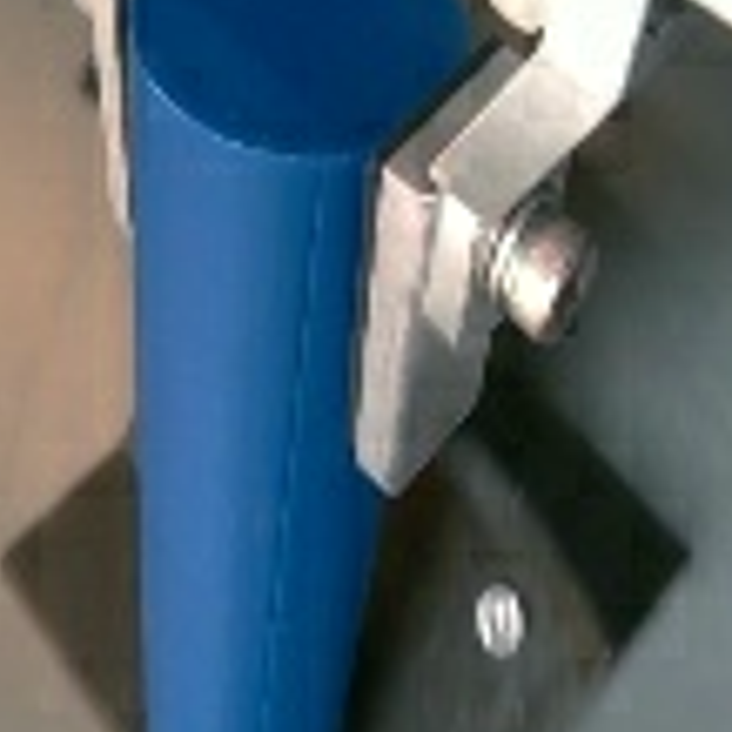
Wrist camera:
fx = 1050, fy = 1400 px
### what is distance of the surface at <245, 520> to the camera
0.153 m

### What is the distance between the camera and the base plate at <527, 654>?
0.228 m

### Is the surface at <164, 251> nearer to the camera than the surface at <728, 574>, or the other way round?
The surface at <164, 251>

### How far apart are the base plate at <527, 654> and the surface at <177, 218> in real space, point to point?
0.130 m

### Of the surface at <406, 298> and the surface at <574, 614>, which one is farther from the camera?
The surface at <574, 614>

### Estimate how far from the lens the surface at <177, 218> is.
0.129 m

### How far into the scene is the surface at <265, 453>, counting from the camera?
0.146 m

### How far apart are the surface at <164, 251> and the surface at <406, 298> in real space, point to point?
0.035 m

